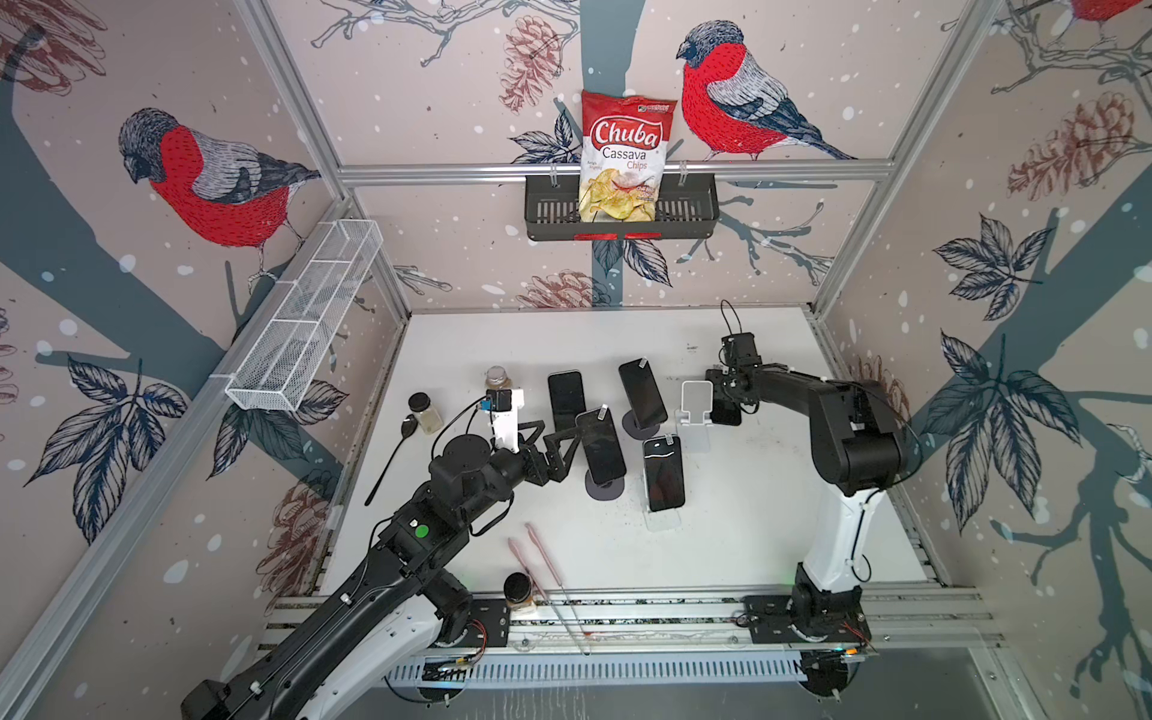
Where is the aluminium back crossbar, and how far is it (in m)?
(546, 172), 0.925 m
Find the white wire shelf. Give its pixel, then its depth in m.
(302, 333), 0.769 m
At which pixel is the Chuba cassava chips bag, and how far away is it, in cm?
(624, 142), 84.3 cm
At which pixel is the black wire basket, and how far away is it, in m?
(687, 207), 0.959 m
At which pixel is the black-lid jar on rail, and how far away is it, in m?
(518, 585), 0.701 m
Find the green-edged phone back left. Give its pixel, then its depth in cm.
(567, 397), 89.7 cm
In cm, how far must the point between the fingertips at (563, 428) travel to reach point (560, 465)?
9.5
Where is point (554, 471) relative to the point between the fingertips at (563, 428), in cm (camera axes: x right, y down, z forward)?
-0.8, 4.5, -8.7
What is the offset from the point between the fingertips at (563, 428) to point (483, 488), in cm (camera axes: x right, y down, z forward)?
-9.2, 4.5, -15.8
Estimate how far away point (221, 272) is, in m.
0.689
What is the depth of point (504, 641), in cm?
72.7
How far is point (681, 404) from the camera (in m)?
0.936
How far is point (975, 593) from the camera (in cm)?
78.5
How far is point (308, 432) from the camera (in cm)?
87.2
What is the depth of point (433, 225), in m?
1.080
